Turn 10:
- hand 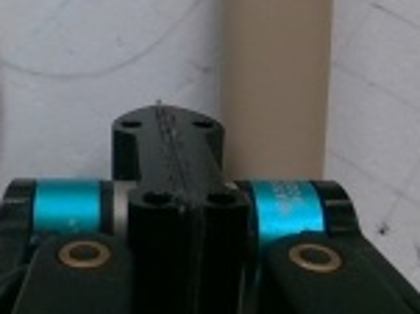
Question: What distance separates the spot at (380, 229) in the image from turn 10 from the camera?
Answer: Along the camera's viewing axis, the spot at (380, 229) in the image from turn 10 is 0.12m out.

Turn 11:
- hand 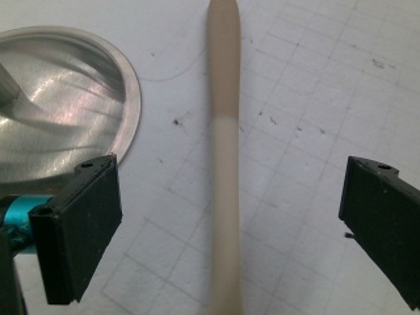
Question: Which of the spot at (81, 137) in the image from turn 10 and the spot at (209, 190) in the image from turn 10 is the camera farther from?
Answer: Depth comparison of the spot at (81, 137) in the image from turn 10 and the spot at (209, 190) in the image from turn 10: the farther is the spot at (81, 137) in the image from turn 10.

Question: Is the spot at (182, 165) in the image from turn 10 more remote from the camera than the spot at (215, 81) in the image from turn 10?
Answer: no

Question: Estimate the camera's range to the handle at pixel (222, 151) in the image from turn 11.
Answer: The camera is separated from the handle at pixel (222, 151) in the image from turn 11 by 0.17m.

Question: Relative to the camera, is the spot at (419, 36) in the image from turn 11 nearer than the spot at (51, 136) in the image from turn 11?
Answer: no

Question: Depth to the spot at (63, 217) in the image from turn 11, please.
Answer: The spot at (63, 217) in the image from turn 11 appears at a camera distance of 0.06m.

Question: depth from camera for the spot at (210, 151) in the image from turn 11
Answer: From where the picture was taken, the spot at (210, 151) in the image from turn 11 is about 0.17m away.

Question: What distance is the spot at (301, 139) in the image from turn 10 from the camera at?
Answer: The estimated depth of the spot at (301, 139) in the image from turn 10 from the camera is 0.10m.

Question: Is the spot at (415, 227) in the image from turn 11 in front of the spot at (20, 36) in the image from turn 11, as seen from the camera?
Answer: yes

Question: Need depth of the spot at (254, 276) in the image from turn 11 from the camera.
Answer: The depth at the spot at (254, 276) in the image from turn 11 is 0.14m.

